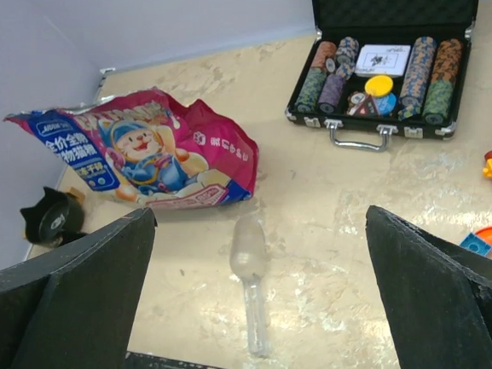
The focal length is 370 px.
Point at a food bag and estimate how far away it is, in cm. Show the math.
Pixel: (157, 152)
Opposite edges: (49, 148), (257, 148)
Size in pixels = 257 − 49 = 208 px
Physical size ≈ 35.7 cm
Depth = focal length × physical size ÷ size in pixels = 370 × 35.7 ÷ 208 = 63.5 cm
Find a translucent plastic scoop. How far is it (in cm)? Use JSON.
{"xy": [247, 258], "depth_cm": 63.8}
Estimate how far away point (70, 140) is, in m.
0.603
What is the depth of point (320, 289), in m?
0.568
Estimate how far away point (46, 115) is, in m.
0.571
